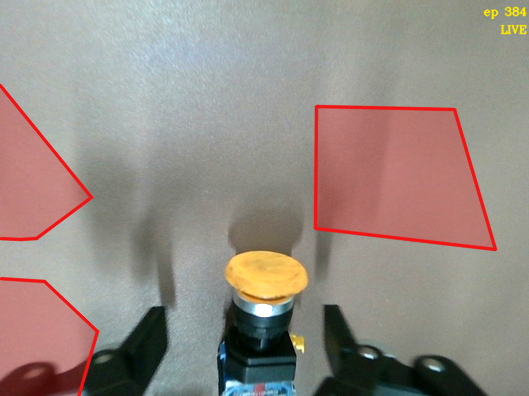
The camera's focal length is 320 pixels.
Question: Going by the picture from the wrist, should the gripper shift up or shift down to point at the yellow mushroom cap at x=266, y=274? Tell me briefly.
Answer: Up, as the camera sees it.

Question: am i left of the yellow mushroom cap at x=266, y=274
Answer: Yep

